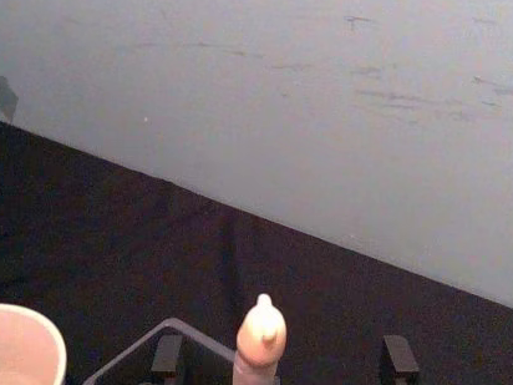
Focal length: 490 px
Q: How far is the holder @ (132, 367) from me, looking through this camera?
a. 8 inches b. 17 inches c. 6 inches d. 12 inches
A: a. 8 inches
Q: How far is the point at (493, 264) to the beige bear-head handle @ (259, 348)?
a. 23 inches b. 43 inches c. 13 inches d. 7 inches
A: c. 13 inches
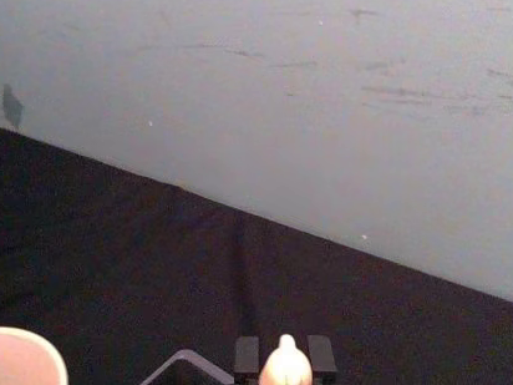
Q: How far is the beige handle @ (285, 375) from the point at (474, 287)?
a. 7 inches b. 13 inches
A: b. 13 inches
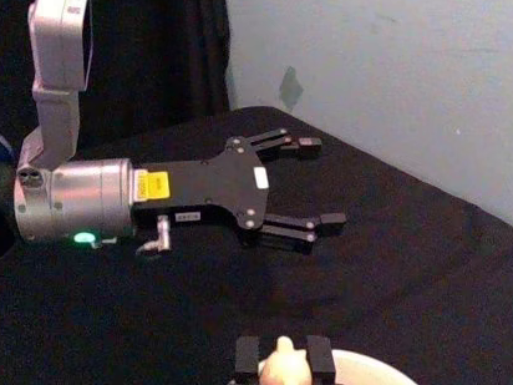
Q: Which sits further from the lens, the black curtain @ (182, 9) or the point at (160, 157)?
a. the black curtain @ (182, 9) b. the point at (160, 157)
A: a. the black curtain @ (182, 9)
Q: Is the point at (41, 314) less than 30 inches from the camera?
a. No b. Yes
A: b. Yes
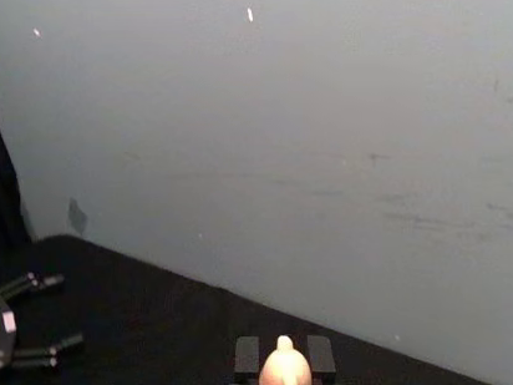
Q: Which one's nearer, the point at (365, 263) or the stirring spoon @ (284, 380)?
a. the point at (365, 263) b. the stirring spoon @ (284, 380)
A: b. the stirring spoon @ (284, 380)
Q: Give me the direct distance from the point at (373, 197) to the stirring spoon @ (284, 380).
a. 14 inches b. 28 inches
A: a. 14 inches
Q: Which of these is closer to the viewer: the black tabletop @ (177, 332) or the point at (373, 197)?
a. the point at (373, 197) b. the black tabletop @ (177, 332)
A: a. the point at (373, 197)
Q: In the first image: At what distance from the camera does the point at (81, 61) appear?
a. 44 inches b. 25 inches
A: b. 25 inches
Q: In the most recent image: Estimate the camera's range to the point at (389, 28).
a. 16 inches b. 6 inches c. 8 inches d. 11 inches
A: a. 16 inches
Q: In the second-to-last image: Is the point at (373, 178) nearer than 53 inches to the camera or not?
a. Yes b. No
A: a. Yes
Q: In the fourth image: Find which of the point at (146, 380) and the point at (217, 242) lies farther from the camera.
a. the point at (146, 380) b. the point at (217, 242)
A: b. the point at (217, 242)
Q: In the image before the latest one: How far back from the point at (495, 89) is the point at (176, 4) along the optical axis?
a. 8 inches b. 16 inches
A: b. 16 inches
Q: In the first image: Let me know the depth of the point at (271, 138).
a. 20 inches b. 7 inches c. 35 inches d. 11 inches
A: a. 20 inches
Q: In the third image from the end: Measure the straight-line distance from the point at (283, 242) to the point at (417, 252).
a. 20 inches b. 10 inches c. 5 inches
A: c. 5 inches
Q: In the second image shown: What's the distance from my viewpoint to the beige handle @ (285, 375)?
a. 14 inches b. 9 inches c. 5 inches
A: c. 5 inches
